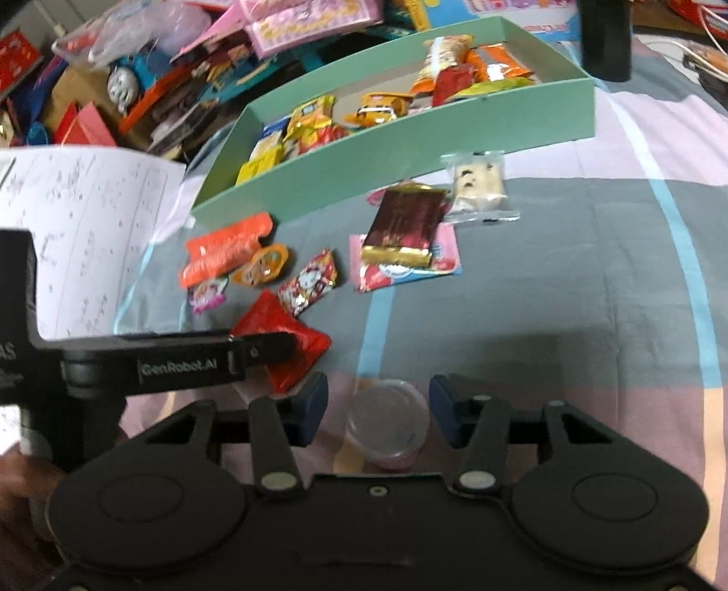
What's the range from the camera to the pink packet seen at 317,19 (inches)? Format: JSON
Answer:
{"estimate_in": 14.7}
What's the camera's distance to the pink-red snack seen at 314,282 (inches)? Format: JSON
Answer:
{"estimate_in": 9.6}
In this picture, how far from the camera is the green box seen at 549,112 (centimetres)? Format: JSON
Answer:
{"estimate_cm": 20.8}
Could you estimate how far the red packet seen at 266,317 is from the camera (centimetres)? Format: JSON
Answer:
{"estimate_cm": 23.2}
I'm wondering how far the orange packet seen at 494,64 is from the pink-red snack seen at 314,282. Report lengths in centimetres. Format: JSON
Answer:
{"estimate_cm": 30.3}
